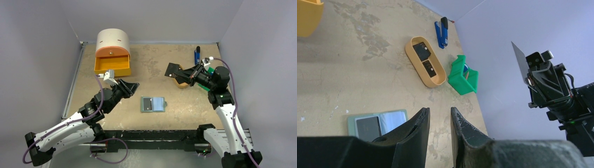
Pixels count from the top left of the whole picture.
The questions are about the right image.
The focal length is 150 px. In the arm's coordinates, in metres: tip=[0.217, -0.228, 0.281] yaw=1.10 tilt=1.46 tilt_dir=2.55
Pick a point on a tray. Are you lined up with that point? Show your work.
Tray: at (412, 57)
Going straight down, the gripper lands at: (343, 147)
Offset right in the image: about 0.103 m
Offset up in the image: about 0.297 m
Image right, in the arm's axes = (cos(yaw), sin(yaw)) = (cos(1.10), sin(1.10)) = (0.454, 0.891)
Image up, in the arm's axes = (-sin(yaw), cos(yaw)) = (-0.891, 0.454)
Move = offset right * image right + offset up * image up = 0.103 * (0.454, 0.891) + 0.297 * (-0.891, 0.454) = (-0.218, 0.227) m
New position = tip + move = (0.217, -0.228) + (-0.218, 0.227) = (-0.001, -0.001) m
Distance to move = sqrt((-0.218)^2 + 0.227^2) = 0.315 m
Lined up (within 0.02 m)? 0.315 >= 0.02, so no
